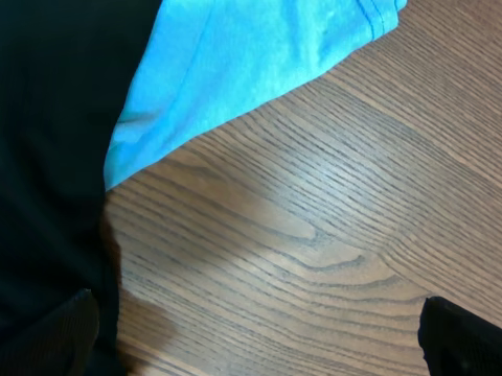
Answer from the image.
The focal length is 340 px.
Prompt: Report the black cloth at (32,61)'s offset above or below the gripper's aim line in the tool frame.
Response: up by 5.4 centimetres

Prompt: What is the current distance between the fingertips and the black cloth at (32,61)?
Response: 18.3 centimetres

